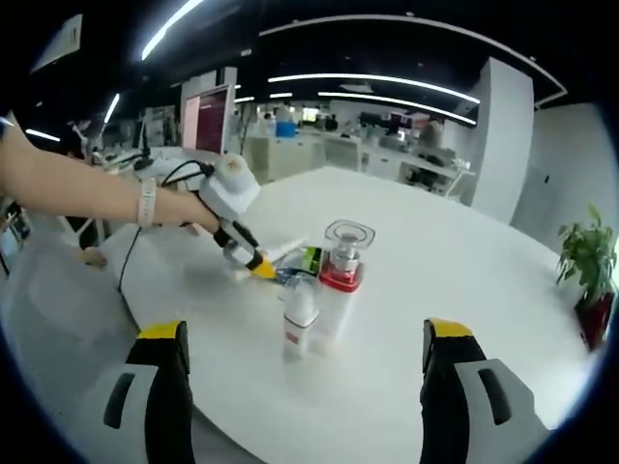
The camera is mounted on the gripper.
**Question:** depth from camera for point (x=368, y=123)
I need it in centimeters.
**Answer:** Approx. 431.0 cm.

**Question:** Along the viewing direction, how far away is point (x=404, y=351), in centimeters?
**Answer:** Approx. 22.6 cm.

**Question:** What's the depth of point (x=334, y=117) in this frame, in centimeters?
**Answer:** Approx. 453.3 cm.

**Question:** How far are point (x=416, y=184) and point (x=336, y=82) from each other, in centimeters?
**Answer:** Approx. 323.1 cm.

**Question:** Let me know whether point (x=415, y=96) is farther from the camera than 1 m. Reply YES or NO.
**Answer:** YES.

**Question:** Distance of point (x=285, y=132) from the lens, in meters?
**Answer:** Approx. 2.846 m.

